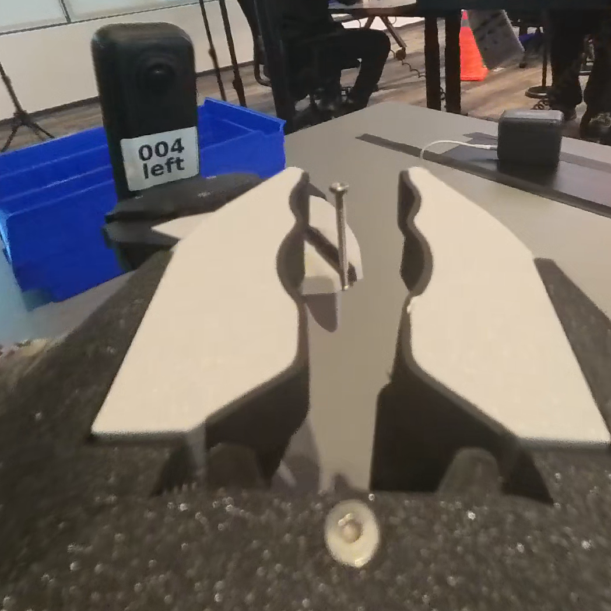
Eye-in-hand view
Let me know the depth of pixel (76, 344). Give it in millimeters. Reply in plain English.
Pixel (76, 344) sits about 81 mm away.
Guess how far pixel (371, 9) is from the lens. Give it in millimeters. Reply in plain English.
The camera is 2168 mm from pixel (371, 9).
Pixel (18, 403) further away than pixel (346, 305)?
No
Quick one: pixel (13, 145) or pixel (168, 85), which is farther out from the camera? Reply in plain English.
Pixel (13, 145), it's more distant.
